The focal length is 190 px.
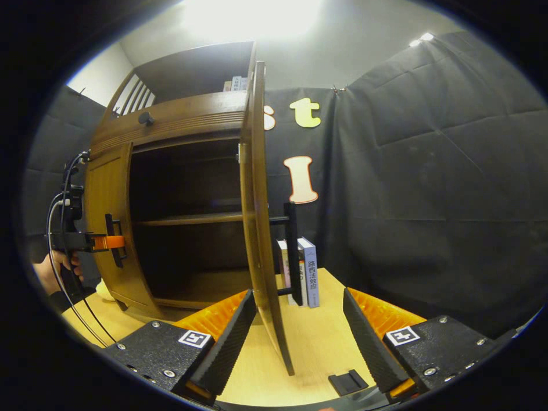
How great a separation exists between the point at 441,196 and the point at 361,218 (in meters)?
0.470

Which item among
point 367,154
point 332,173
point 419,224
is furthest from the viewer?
point 332,173

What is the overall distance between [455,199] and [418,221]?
19.1 centimetres

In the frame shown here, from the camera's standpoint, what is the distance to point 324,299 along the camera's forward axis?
24.93 inches

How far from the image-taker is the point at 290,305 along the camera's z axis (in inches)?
24.57

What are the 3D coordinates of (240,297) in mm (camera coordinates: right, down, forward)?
(-30, 84, 134)

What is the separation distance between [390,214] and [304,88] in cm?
136.0

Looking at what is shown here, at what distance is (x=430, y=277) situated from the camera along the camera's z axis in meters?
0.470

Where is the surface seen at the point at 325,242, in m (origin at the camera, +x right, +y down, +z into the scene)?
(0.360, 0.293, 1.251)

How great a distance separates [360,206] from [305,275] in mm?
560

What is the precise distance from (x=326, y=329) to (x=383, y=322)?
509mm

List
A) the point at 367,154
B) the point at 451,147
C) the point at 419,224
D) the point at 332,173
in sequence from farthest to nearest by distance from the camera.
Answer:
the point at 332,173, the point at 367,154, the point at 419,224, the point at 451,147

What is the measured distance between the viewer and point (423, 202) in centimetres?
55.0

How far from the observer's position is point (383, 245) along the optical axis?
0.740 meters

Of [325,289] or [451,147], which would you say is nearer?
[451,147]

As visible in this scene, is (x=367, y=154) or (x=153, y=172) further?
(x=367, y=154)

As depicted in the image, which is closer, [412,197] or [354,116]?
[412,197]

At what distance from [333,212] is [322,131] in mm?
686

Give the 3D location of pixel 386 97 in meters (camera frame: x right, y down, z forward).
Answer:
(0.558, -0.655, 0.690)

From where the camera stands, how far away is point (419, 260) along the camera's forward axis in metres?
0.537

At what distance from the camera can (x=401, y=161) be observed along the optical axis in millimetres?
655

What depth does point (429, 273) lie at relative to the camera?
47.8cm

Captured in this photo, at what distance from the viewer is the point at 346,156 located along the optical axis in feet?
3.441
